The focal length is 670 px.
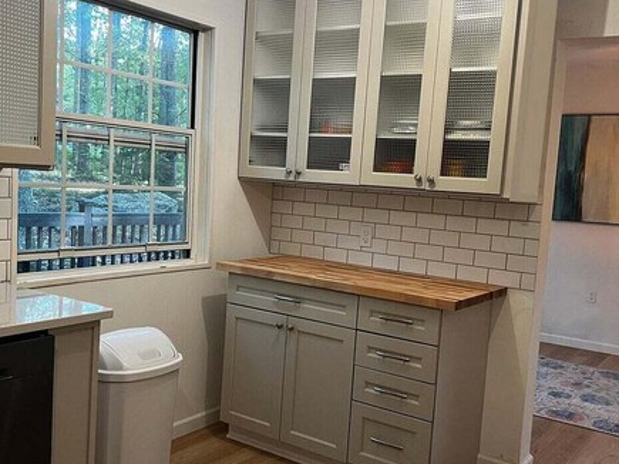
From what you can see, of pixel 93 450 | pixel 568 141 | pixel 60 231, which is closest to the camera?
pixel 93 450

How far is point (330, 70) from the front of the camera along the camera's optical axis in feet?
10.8

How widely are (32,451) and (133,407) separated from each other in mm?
591

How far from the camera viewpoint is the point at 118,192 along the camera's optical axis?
10.2 ft

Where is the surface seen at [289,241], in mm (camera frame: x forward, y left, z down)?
(3844, 116, 54)

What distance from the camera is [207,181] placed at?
3459 mm

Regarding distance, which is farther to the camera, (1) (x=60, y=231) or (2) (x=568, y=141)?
(2) (x=568, y=141)

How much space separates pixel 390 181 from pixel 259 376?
3.73 ft

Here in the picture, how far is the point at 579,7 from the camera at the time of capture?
9.73 ft

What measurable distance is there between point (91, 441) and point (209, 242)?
1.46 meters

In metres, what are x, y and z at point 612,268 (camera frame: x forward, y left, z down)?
(5.73, -2.58, 0.31)

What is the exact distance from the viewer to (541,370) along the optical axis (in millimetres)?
5139

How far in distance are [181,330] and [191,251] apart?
0.42 meters

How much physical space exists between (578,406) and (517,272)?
1724mm

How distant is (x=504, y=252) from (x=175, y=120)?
5.71 feet

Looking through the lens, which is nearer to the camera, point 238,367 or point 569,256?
point 238,367

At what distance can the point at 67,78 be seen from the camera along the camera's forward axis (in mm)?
2828

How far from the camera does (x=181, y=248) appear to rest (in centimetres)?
344

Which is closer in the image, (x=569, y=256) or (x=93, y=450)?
(x=93, y=450)

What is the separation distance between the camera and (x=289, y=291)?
3125 mm

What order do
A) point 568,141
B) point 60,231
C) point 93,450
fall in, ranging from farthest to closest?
1. point 568,141
2. point 60,231
3. point 93,450

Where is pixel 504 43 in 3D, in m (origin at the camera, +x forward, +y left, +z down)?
(2.79, -0.81, -0.78)

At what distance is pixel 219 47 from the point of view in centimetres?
342
